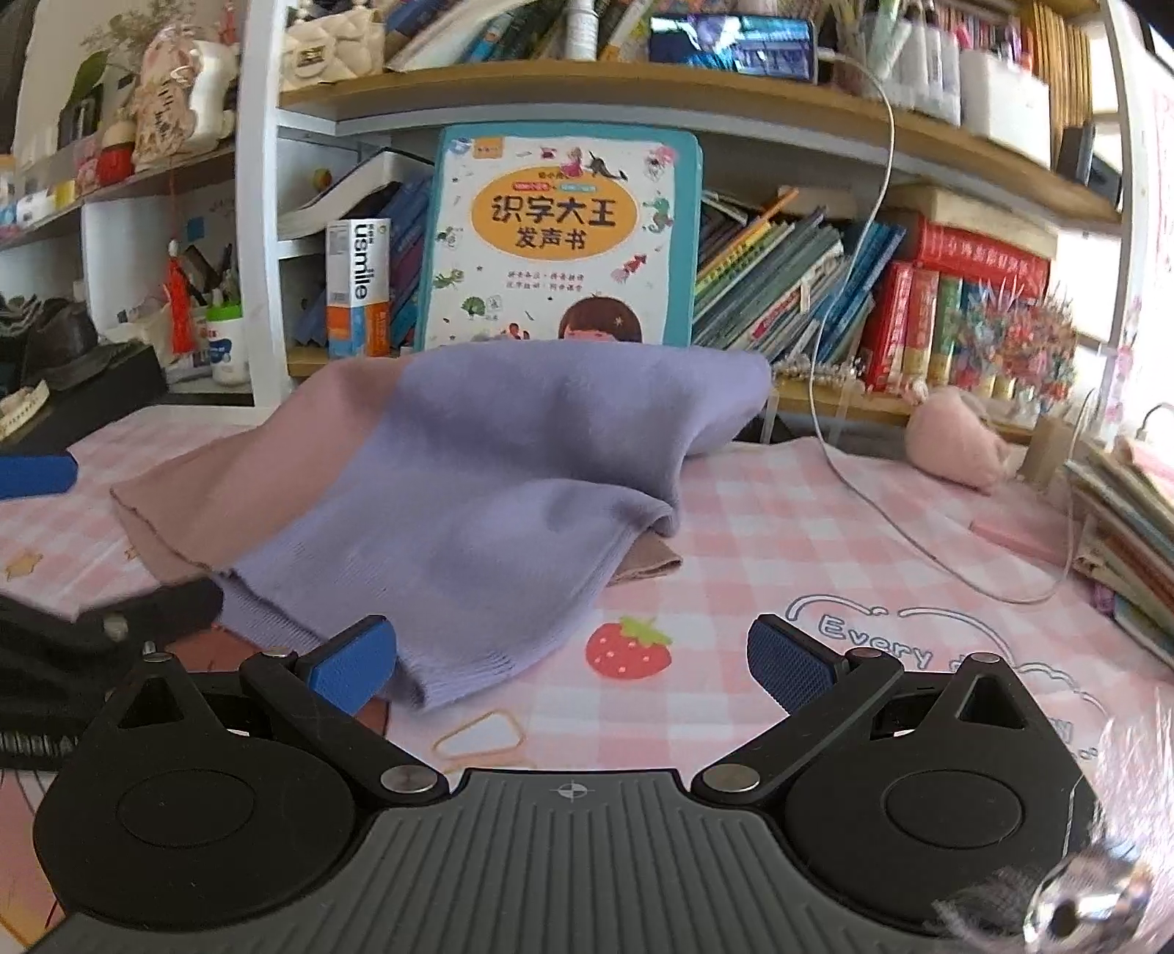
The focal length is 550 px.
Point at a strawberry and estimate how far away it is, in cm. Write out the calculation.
Pixel: (629, 648)
Edge pixels: (585, 648), (669, 648)
Apparent size = 669 - 585 = 84 px
True size ~ 3.8 cm
Depth = focal length * true size / apparent size = 550 * 3.8 / 84 = 24.9 cm
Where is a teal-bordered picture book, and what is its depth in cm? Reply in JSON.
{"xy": [562, 235], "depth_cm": 44.3}
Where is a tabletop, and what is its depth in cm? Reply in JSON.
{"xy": [770, 528], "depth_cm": 33.6}
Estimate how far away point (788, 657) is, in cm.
10.6
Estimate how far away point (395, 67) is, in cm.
35.5
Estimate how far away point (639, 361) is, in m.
0.331
